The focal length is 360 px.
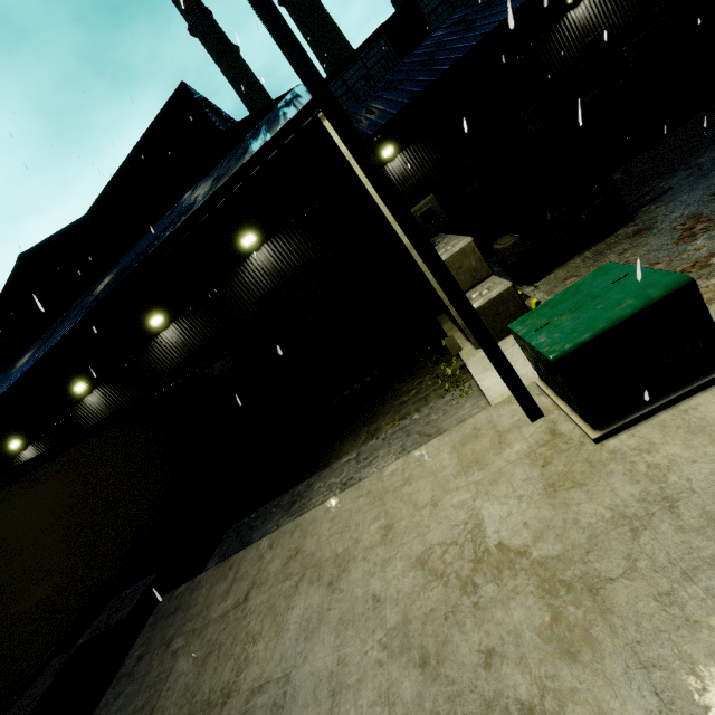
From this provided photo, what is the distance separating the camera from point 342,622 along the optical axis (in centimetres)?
392

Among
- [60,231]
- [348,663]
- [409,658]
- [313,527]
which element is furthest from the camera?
[60,231]

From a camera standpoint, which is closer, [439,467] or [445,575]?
[445,575]

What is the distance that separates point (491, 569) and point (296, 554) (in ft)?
10.6

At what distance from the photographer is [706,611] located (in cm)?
224

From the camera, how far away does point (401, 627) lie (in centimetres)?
345

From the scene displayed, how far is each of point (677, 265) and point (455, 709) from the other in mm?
6486

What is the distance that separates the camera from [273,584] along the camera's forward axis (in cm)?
525

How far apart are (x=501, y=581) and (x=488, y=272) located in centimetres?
626

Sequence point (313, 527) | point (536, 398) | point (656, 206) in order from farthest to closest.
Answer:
point (656, 206)
point (313, 527)
point (536, 398)

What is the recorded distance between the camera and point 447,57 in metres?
11.6

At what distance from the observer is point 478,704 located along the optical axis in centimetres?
259

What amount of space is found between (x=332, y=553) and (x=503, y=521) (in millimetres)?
2483

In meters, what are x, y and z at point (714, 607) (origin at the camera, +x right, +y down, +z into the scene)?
(2.23, 1.56, 2.24)

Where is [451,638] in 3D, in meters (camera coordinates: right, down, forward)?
(0.81, 2.41, 3.07)

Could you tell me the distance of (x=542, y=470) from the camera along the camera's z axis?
3.86 meters

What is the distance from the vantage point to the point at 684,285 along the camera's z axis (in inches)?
126

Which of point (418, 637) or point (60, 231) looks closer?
point (418, 637)

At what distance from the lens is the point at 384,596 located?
3.86 m

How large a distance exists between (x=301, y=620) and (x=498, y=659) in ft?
8.34

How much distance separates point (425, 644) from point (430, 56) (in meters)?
17.0

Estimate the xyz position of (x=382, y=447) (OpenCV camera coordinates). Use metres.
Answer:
(0.54, 1.95, 7.74)

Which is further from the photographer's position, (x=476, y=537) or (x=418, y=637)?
(x=476, y=537)
